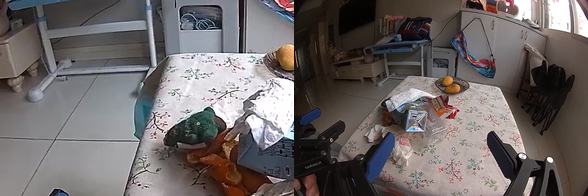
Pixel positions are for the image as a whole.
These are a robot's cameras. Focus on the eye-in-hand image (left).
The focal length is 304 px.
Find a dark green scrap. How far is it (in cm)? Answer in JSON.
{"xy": [197, 127], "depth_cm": 32.5}
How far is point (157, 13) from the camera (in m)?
1.430
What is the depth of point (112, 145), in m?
1.063
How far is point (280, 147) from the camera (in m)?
0.252
